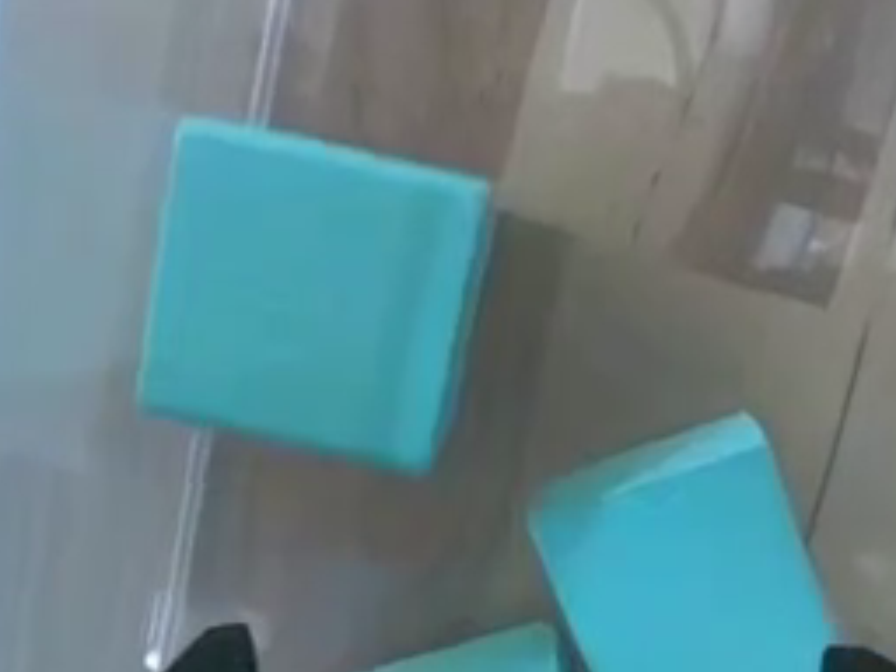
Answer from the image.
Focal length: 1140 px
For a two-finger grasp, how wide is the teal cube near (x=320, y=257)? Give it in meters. approx. 0.030 m
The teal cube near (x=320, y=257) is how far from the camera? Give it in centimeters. approx. 10.8 cm
